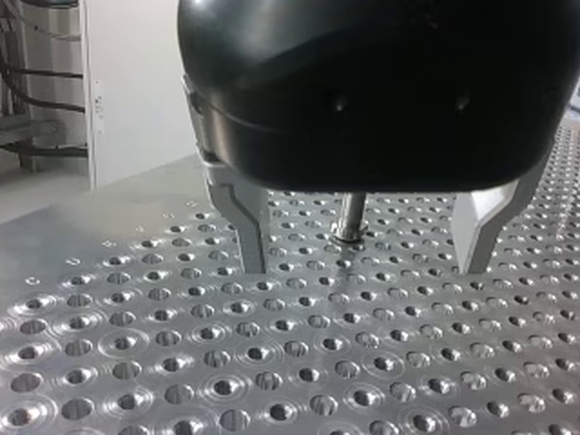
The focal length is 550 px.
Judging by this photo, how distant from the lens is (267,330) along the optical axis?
0.204m

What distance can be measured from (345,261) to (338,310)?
4.3 cm

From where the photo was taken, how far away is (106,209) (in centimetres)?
28.4

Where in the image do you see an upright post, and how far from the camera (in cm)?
[350,216], 27.6 cm

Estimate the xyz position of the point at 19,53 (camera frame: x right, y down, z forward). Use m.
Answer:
(-0.870, -0.527, 1.854)

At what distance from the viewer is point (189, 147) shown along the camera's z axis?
1.510 m

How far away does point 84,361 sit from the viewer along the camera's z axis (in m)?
0.180

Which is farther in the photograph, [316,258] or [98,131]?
[98,131]

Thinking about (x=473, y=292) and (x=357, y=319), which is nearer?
(x=357, y=319)

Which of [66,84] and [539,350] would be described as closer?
[539,350]

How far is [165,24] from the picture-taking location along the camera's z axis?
1.407 m

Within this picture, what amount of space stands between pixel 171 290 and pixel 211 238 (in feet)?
0.164

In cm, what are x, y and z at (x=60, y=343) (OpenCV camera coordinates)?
(-7.6, 4.2, 18.7)

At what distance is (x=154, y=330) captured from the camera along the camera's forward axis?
0.197 meters

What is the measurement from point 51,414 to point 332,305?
0.109m

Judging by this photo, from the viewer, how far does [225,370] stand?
182 millimetres

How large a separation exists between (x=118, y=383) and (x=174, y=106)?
1378 millimetres

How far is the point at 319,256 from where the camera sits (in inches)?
10.31
